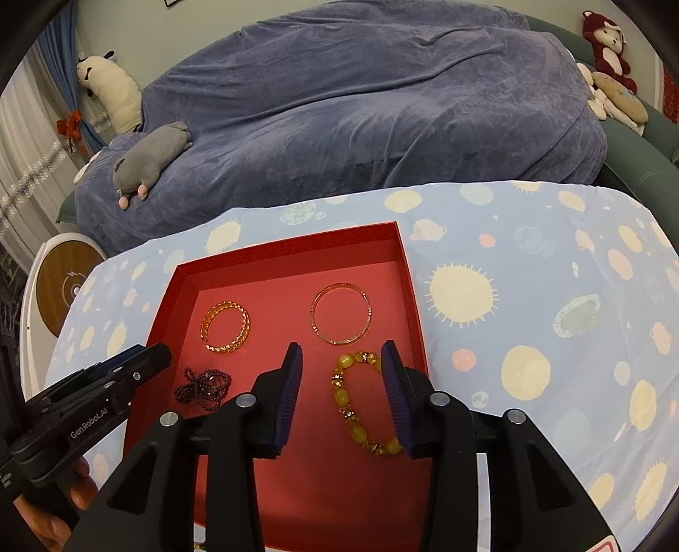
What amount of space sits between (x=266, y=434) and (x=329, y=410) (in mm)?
126

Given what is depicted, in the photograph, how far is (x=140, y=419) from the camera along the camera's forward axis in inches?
6.35

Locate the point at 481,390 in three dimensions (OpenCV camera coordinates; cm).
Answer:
(10.3, 7.7, 16.4)

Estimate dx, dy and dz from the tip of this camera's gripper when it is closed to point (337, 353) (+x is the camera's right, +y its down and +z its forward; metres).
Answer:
(-0.004, 0.019, 0.079)

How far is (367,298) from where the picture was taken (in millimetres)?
232

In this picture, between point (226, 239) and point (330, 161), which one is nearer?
point (226, 239)

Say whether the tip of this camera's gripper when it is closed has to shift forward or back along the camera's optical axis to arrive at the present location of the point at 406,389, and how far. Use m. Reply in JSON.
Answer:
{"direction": "back", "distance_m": 0.045}

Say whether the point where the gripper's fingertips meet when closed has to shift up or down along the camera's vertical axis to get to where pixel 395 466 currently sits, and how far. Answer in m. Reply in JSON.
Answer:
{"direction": "down", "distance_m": 0.086}

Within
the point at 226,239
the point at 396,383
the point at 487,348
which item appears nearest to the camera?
the point at 396,383

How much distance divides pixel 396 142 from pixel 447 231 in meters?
0.494

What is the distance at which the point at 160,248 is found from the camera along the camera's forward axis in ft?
1.265

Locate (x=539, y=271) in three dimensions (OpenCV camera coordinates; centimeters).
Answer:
(19.7, -1.4, 20.7)

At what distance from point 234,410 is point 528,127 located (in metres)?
0.932

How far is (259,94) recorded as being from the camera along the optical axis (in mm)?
855

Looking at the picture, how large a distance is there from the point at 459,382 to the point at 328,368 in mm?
103

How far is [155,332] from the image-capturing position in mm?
209

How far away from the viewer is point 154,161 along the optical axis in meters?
0.757

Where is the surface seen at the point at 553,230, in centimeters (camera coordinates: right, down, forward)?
(25.0, -6.4, 23.0)

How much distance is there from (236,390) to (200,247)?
23.8 cm

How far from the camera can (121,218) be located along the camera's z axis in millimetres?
782

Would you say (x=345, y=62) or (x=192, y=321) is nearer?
(x=192, y=321)

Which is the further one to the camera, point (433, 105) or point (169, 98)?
point (169, 98)

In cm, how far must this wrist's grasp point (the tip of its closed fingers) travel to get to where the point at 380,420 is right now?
7.6

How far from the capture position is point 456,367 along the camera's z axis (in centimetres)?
17.9

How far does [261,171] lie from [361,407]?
0.710 meters

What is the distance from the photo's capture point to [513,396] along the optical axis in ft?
0.501

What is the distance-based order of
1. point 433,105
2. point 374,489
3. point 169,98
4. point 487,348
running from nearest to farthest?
point 374,489
point 487,348
point 433,105
point 169,98
